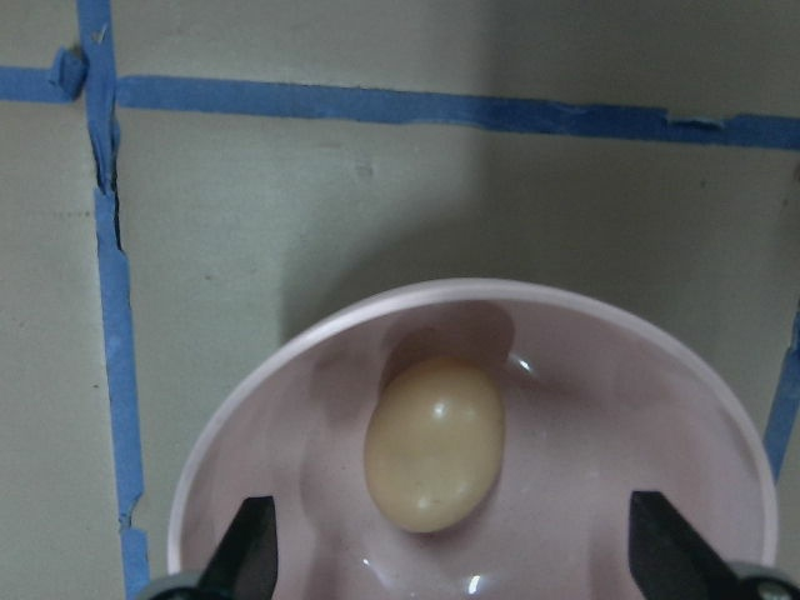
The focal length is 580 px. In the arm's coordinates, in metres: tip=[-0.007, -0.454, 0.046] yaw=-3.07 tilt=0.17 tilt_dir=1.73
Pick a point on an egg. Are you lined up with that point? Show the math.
Egg: pixel (434, 438)
Spot straight below the gripper: (443, 475)
Offset right in the image ~ -0.003 m
Offset up in the image ~ 0.011 m
Image right, in the arm's axes = (cos(yaw), sin(yaw)) = (cos(-3.07), sin(-3.07)) = (-0.997, -0.072)
Image up, in the arm's axes = (-sin(yaw), cos(yaw)) = (0.072, -0.997)
Move = offset right * image right + offset up * image up = -0.003 * (-0.997, -0.072) + 0.011 * (0.072, -0.997) = (0.004, -0.011) m
New position = tip + move = (-0.007, -0.454) + (0.004, -0.011) = (-0.003, -0.465) m
Distance to move = sqrt(0.004**2 + (-0.011)**2) = 0.012 m
Lined up (within 0.02 m)? 0.012 < 0.02, so yes
